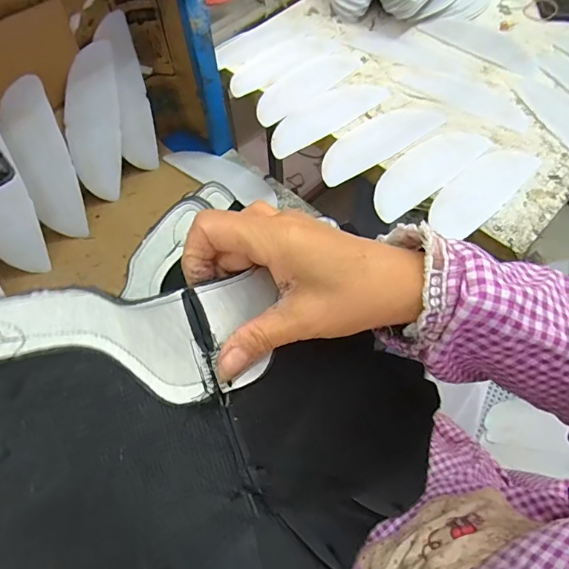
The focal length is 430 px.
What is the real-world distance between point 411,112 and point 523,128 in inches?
5.98

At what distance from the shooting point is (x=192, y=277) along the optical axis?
228 millimetres

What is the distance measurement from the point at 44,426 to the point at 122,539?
2.93 inches

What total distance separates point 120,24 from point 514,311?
55.6 cm

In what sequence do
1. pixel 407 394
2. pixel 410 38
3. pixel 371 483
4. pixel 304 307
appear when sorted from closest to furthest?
pixel 304 307
pixel 371 483
pixel 407 394
pixel 410 38

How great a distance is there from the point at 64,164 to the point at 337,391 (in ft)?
1.453

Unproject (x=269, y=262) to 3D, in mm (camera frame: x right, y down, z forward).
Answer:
(-8, -11, 216)

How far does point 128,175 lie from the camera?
0.638m

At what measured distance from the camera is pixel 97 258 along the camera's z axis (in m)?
0.570

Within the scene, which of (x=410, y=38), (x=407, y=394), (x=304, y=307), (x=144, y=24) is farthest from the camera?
(x=410, y=38)

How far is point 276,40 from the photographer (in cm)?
67.5

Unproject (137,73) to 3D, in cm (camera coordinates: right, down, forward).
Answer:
(-19.5, -27.8, 56.8)

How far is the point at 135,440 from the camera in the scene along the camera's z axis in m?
0.230

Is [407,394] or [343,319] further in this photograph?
[407,394]

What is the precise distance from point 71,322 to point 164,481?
0.104 meters

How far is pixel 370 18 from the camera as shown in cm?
72.0

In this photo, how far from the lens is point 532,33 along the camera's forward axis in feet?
2.279

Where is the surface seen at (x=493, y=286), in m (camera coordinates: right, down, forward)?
(0.110, 0.001, 0.227)

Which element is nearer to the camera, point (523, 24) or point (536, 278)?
point (536, 278)

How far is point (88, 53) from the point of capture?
0.519 m

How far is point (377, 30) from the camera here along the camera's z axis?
709 millimetres

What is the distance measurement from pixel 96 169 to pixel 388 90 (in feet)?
1.398

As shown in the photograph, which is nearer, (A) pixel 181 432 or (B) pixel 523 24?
(A) pixel 181 432
